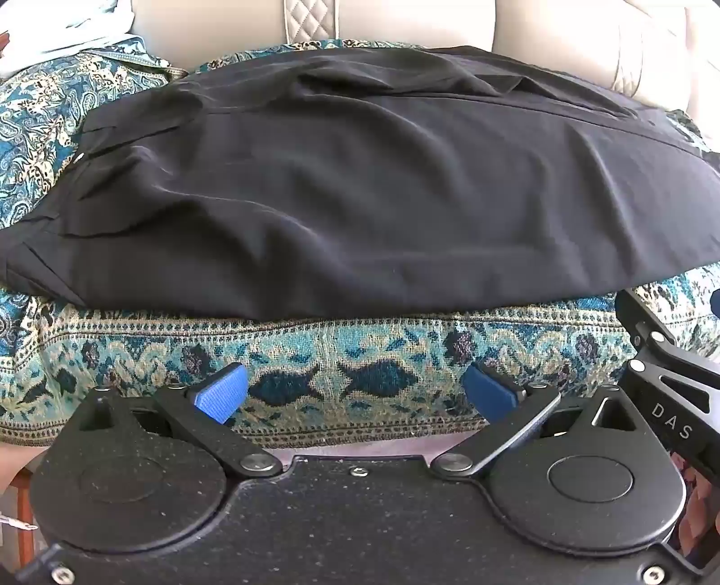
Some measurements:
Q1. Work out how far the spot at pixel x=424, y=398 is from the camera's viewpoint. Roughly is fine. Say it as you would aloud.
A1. twenty-one centimetres

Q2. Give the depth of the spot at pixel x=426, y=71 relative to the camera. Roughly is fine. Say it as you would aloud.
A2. twenty-three centimetres

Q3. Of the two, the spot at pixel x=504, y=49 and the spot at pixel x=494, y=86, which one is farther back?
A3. the spot at pixel x=504, y=49

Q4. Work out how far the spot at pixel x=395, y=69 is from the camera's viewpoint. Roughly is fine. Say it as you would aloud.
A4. twenty-three centimetres

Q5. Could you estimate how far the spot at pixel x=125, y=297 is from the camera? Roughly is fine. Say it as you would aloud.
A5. twenty-three centimetres

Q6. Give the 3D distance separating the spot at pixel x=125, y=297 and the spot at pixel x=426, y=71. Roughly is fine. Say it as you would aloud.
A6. thirty-one centimetres

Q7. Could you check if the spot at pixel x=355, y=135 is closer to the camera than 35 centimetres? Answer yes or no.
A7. yes

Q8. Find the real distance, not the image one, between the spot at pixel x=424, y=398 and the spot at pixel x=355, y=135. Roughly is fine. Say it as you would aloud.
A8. eighteen centimetres

